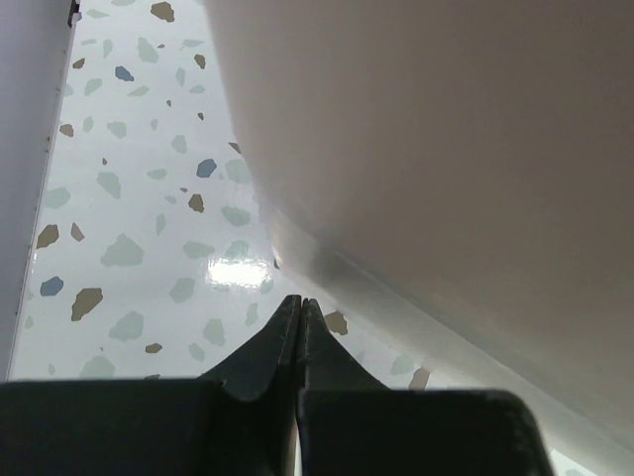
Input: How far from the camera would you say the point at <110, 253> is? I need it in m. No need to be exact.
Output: 0.27 m
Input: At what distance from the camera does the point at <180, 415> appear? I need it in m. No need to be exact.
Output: 0.03 m
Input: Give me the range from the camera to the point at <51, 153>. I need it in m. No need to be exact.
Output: 0.27 m
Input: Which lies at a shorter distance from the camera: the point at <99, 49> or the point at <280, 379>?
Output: The point at <280, 379>
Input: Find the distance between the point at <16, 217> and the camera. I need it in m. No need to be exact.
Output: 0.28 m
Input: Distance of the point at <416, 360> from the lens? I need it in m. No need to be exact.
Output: 0.28 m
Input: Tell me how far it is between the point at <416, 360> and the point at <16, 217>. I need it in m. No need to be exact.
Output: 0.31 m
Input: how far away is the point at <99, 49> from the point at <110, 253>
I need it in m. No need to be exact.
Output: 0.15 m
